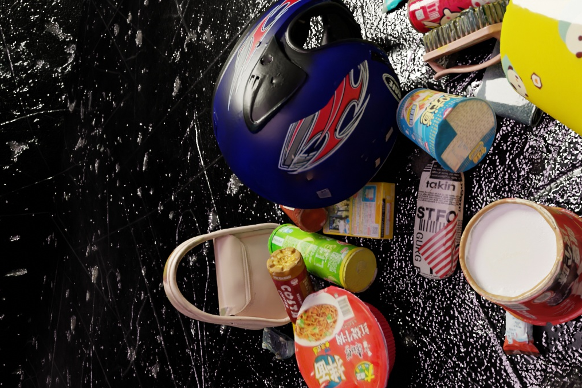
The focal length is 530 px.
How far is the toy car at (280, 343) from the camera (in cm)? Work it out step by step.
Edges: (263, 330), (294, 354)
Actual size across the line of sight ~ 7.4 cm
Size in the image = sqrt((294 - 263)**2 + (354 - 330)**2) = 39 px
Distance = focal length * actual size / size in the image = 530 * 7.4 / 39 = 100.6 cm
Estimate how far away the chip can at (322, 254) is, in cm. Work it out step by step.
Edges: (272, 231), (375, 277)
Actual size across the line of sight ~ 18.9 cm
Size in the image = sqrt((375 - 272)**2 + (277 - 231)**2) = 113 px
Distance = focal length * actual size / size in the image = 530 * 18.9 / 113 = 88.6 cm
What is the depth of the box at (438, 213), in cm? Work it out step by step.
Edges: (436, 161), (425, 277)
Actual size across the line of sight ~ 15.9 cm
Size in the image = sqrt((436 - 425)**2 + (277 - 161)**2) = 117 px
Distance = focal length * actual size / size in the image = 530 * 15.9 / 117 = 72.0 cm
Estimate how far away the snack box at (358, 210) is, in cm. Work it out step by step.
Edges: (326, 210), (394, 210)
Actual size across the line of sight ~ 10.8 cm
Size in the image = 394 - 326 = 68 px
Distance = focal length * actual size / size in the image = 530 * 10.8 / 68 = 84.2 cm
